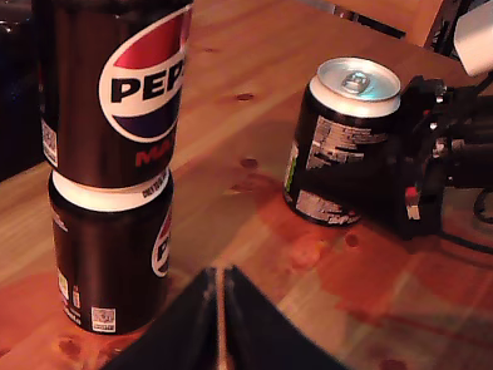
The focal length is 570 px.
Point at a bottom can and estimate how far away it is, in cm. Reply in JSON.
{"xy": [109, 232], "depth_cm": 28.1}
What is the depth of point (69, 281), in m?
0.312
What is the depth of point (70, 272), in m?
0.306
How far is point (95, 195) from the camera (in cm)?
27.1
